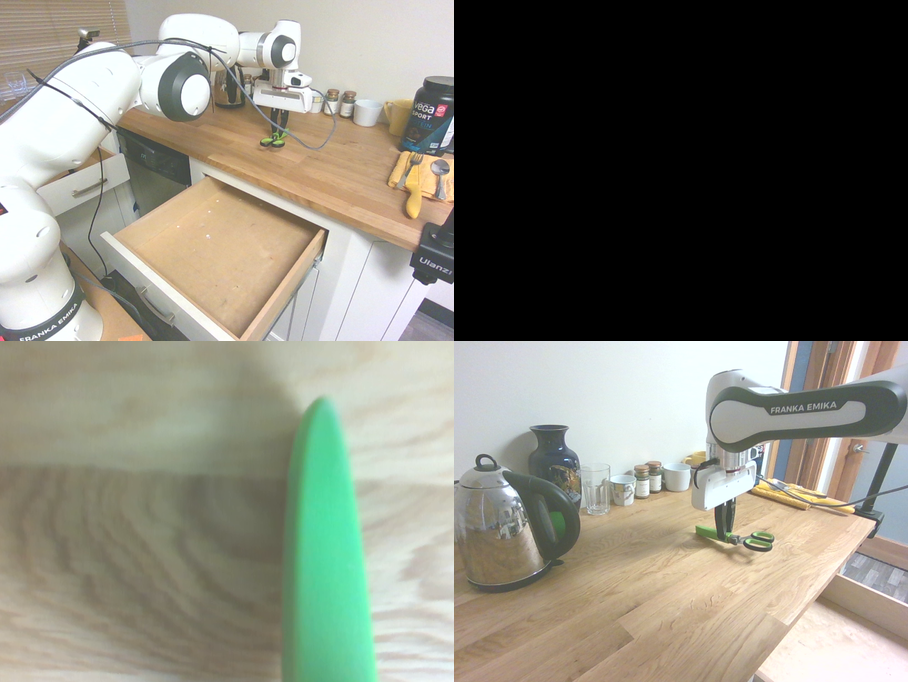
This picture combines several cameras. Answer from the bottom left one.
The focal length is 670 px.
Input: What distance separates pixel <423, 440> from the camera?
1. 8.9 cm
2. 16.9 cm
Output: 2
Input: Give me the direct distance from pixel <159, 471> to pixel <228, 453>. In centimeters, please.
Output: 1.7 cm
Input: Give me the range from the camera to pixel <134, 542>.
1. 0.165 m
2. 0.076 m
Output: 1
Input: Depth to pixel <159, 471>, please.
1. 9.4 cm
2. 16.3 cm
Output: 2
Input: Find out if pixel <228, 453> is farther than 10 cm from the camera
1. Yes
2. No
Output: 1
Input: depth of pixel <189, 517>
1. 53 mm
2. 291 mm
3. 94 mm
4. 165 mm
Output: 4
